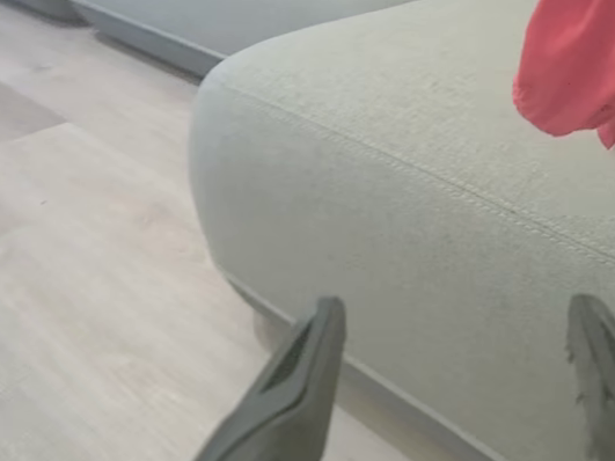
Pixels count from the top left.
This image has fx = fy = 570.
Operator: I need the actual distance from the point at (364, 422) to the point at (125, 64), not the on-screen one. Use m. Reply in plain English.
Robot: As the crow flies, the point at (364, 422) to the point at (125, 64) is 1.210 m.
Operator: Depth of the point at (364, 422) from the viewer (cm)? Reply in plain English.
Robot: Seen from the camera, the point at (364, 422) lies at a depth of 64.3 cm.
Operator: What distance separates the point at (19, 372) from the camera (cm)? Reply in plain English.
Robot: The estimated depth of the point at (19, 372) from the camera is 76.1 cm.
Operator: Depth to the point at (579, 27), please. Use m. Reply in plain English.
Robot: The depth of the point at (579, 27) is 0.191 m.
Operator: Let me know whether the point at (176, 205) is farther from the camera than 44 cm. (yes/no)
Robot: yes
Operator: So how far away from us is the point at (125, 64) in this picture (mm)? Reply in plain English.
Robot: The estimated depth of the point at (125, 64) from the camera is 1559 mm.
